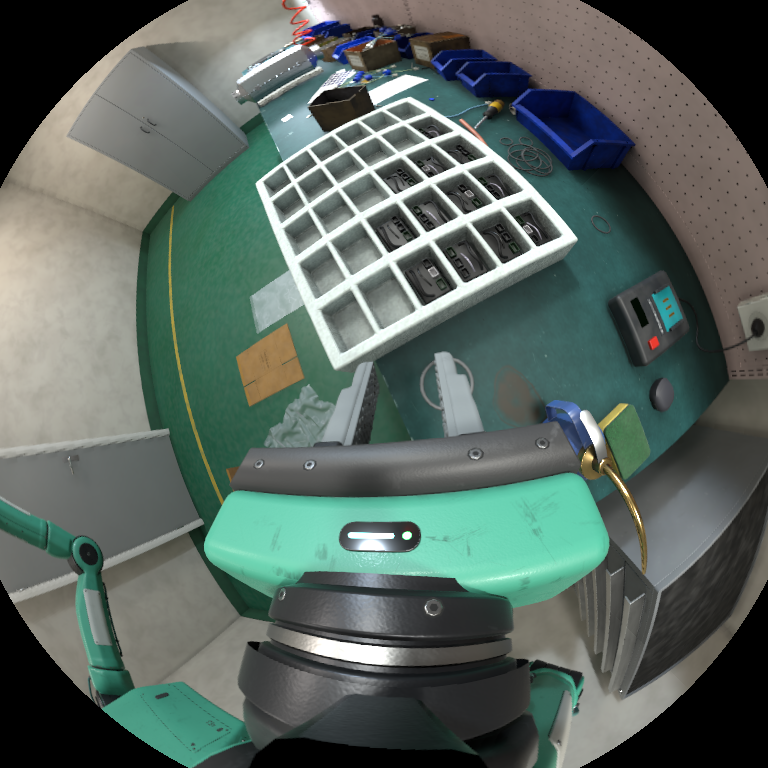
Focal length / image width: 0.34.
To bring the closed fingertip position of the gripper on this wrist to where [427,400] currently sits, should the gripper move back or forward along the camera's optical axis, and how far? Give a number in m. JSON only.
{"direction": "forward", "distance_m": 0.178}

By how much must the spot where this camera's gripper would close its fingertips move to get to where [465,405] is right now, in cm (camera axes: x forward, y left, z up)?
(-5.8, -2.1, -1.8)

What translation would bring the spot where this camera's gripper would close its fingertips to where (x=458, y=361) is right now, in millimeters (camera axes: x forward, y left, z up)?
(168, -84, 21)

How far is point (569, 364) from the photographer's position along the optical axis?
0.296 meters

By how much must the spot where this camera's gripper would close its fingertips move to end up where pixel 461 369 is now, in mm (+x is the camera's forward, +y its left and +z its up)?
(171, -89, 11)

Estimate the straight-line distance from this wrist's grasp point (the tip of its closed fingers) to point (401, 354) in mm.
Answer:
195

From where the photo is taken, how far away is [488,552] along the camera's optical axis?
4.3 centimetres

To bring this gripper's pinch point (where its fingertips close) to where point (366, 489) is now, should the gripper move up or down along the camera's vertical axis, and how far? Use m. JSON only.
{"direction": "down", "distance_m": 0.037}

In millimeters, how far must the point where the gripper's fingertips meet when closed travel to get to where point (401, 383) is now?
192

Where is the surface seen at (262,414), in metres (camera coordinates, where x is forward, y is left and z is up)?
(1.428, 0.725, -0.182)

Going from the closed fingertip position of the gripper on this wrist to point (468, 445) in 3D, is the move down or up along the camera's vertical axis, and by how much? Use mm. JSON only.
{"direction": "down", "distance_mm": 26}

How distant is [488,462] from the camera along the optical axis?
0.212 ft

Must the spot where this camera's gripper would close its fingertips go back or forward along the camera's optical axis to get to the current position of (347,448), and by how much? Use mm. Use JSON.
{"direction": "back", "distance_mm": 83}

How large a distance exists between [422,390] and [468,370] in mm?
67

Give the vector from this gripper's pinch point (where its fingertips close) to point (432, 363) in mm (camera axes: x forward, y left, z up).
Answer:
(177, -50, 19)

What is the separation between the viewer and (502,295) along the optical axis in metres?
0.320

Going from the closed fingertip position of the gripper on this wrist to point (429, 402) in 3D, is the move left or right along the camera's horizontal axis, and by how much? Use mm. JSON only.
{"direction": "right", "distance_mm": 47}

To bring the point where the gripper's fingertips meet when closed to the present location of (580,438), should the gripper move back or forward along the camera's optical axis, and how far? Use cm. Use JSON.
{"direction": "forward", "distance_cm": 3.9}

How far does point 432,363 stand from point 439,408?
0.060 metres
